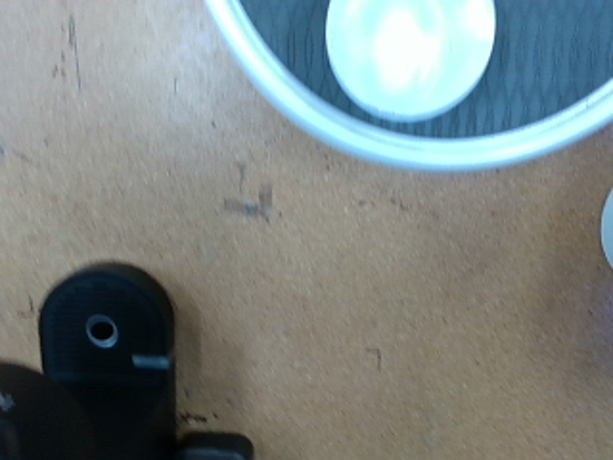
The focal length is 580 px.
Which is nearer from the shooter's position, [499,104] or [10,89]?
[499,104]

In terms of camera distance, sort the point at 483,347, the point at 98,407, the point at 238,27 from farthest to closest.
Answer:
the point at 483,347
the point at 98,407
the point at 238,27

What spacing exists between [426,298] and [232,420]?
0.232 meters

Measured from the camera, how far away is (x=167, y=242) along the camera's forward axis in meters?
0.552

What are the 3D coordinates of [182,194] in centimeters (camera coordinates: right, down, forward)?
(-12.3, -3.2, 54.0)

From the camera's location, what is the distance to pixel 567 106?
336mm

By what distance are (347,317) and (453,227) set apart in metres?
0.132

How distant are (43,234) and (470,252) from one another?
1.312 feet

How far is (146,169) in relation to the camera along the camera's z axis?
53.5 centimetres

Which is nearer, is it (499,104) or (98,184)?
(499,104)

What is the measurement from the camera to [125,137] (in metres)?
0.528

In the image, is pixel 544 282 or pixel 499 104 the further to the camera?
pixel 544 282

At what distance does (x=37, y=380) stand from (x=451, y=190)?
363 millimetres

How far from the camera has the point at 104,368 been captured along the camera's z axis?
1.813ft

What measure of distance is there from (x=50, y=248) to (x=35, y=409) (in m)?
0.246

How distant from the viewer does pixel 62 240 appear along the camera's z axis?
55.4cm

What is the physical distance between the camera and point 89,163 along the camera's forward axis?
0.535 m

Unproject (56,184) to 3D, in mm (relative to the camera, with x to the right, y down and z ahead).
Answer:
(-239, -40, 541)

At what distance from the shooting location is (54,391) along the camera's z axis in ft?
1.197

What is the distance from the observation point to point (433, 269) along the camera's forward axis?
21.69 inches

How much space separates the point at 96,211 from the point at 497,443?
45.2cm

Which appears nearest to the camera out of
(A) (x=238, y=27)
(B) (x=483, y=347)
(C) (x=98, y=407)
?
(A) (x=238, y=27)

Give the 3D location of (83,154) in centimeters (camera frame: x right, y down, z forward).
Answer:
(-21.1, -6.7, 53.3)
